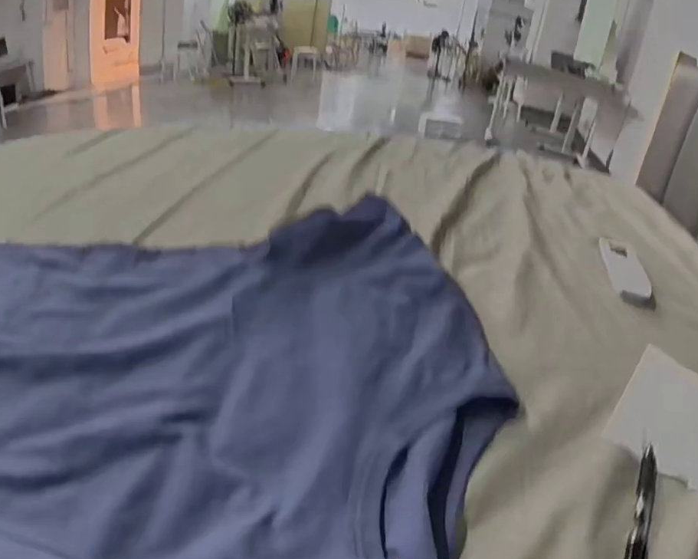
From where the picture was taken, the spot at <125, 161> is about 74.9 cm away.
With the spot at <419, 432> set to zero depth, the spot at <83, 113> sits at 418.2 cm.
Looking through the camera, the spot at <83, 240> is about 47.7 cm away.
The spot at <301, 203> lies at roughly 57.0 cm from the camera.
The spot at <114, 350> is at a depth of 31.6 cm.
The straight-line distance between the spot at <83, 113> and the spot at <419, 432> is 568.3 cm.
